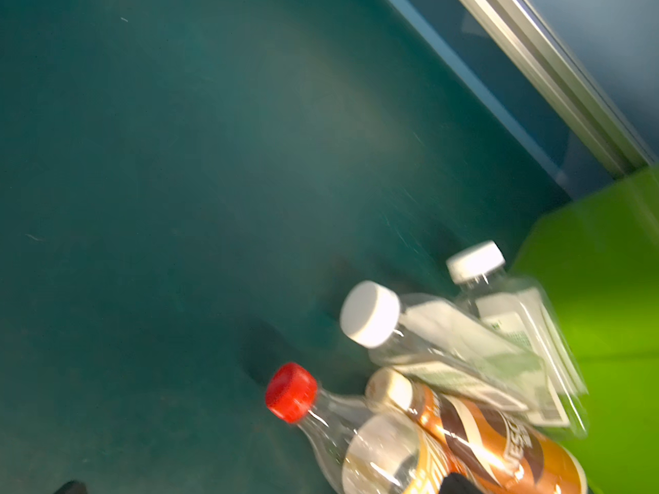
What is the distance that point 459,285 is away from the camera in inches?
13.16

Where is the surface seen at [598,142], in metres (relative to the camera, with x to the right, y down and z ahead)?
(0.272, -0.097, 0.446)

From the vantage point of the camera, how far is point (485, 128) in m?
0.476

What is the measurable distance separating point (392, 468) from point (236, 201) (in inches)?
7.35

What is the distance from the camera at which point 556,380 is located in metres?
0.290

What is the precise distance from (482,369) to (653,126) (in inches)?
14.88

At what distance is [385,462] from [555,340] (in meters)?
0.181

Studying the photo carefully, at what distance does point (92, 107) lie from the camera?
8.11 inches

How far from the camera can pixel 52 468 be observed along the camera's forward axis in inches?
5.34

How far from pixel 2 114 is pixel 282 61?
8.55 inches

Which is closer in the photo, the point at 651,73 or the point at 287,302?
the point at 287,302

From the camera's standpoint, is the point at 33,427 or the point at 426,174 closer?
the point at 33,427

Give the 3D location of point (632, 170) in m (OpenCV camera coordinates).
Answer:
(0.313, -0.071, 0.459)

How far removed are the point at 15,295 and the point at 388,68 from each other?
1.262 ft

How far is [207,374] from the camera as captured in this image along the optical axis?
7.70 inches

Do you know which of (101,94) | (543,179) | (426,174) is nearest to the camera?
(101,94)

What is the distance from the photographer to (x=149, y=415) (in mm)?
170

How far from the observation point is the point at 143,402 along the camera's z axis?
0.170m

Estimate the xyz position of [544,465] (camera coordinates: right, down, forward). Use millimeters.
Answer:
(144, 141, 255)

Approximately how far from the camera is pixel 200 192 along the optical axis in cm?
23.2

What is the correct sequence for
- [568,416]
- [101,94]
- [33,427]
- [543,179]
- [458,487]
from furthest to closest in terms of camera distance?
[543,179]
[568,416]
[101,94]
[33,427]
[458,487]

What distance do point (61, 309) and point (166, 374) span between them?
67 millimetres

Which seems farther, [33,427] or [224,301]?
[224,301]
